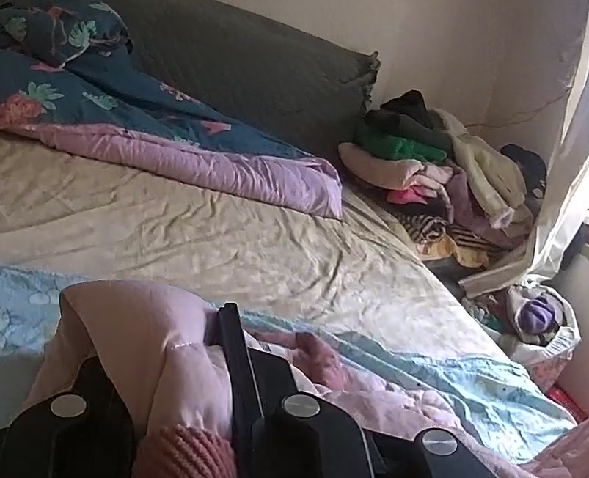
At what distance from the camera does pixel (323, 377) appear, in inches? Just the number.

23.2

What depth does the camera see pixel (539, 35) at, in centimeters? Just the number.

225.5

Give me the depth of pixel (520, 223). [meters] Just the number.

1.903

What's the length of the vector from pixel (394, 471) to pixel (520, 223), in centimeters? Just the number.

210.3

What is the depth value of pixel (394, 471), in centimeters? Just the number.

7.4

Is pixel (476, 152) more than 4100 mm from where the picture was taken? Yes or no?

No.

